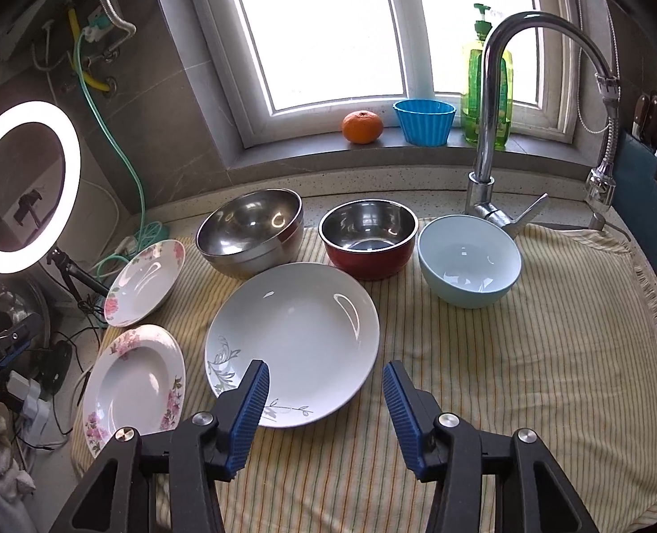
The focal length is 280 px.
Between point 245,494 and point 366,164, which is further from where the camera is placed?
point 366,164

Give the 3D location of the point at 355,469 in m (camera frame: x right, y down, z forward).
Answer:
(0.024, 0.167, 0.185)

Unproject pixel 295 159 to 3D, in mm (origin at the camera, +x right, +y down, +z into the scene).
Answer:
(-60, -202, 491)

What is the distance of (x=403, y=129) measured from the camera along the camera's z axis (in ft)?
1.443

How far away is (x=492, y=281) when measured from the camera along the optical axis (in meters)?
0.248

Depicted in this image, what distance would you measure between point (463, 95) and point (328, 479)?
60.8cm

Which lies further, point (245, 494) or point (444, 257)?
point (444, 257)

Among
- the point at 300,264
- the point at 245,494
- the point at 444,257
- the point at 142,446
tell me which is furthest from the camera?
the point at 300,264

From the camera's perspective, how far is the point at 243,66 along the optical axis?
0.448 meters

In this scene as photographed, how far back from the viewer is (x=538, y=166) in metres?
0.403

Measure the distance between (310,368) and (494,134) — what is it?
33.7 cm

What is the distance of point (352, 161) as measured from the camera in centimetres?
48.0

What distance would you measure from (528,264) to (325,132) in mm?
462

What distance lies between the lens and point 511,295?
10.56 inches

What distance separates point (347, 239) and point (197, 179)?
395mm

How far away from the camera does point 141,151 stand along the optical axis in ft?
1.558

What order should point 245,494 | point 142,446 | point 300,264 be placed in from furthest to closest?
point 300,264
point 245,494
point 142,446

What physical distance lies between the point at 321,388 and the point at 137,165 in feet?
2.035

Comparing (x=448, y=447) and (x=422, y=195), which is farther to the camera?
(x=422, y=195)

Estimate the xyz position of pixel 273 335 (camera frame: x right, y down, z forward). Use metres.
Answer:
(-0.060, 0.075, 0.291)

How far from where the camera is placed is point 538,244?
1.019 feet

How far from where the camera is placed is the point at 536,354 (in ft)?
0.707

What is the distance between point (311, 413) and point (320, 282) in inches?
5.55
